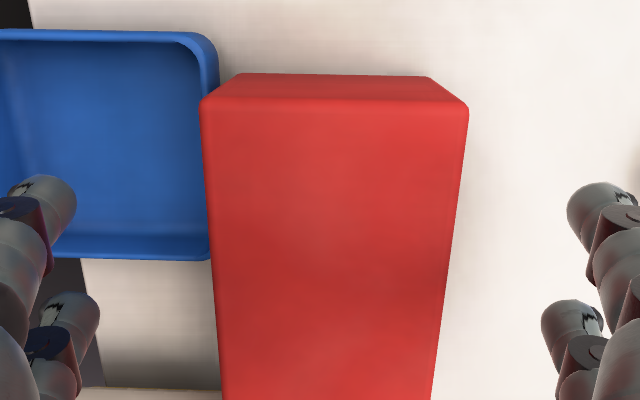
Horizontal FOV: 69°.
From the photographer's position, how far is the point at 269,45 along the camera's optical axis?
0.185 metres

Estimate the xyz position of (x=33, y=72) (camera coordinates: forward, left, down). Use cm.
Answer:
(18.9, 11.5, -5.1)

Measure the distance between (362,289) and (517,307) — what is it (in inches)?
4.37

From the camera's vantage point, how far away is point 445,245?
5.90 inches

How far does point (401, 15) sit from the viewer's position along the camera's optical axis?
18.0 cm

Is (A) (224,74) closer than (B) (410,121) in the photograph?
No

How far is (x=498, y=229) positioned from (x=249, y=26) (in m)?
0.139

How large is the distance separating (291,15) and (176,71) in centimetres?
5.1

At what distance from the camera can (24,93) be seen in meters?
0.192

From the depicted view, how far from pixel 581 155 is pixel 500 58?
56 mm

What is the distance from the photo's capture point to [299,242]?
151 mm

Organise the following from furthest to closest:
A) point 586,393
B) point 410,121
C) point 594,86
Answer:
point 594,86 > point 410,121 > point 586,393

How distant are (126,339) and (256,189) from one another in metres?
0.147

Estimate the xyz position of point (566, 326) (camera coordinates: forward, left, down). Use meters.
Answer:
(0.128, -0.067, 0.035)

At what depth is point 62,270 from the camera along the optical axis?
103.3cm

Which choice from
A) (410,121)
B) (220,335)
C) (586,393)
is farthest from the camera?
(220,335)

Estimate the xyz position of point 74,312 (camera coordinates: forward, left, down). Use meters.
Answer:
(0.132, 0.069, 0.032)

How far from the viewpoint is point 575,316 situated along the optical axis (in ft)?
0.427

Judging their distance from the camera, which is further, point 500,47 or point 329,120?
point 500,47

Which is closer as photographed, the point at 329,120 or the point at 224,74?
the point at 329,120

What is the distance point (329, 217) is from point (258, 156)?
0.095 ft

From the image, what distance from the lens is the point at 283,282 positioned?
15.6cm

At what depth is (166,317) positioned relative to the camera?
0.775 feet
